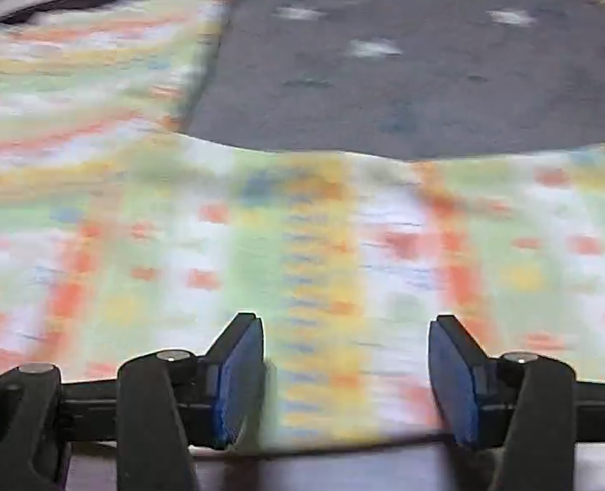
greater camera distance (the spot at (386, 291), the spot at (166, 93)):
the spot at (166, 93)
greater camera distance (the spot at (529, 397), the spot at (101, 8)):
the spot at (101, 8)
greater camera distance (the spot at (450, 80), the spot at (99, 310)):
the spot at (450, 80)
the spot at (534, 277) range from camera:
187 millimetres
